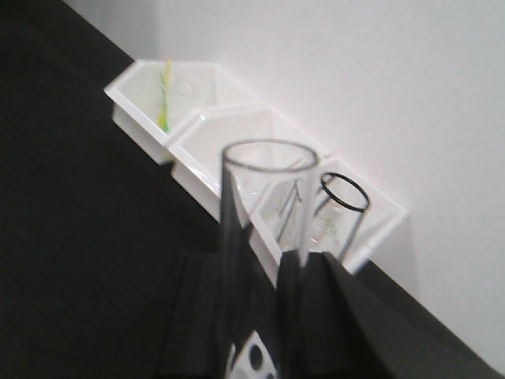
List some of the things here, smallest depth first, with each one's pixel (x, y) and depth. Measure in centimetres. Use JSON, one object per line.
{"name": "white plastic bin", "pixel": [136, 95], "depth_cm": 66.1}
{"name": "yellow green utensil", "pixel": [162, 118], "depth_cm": 69.5}

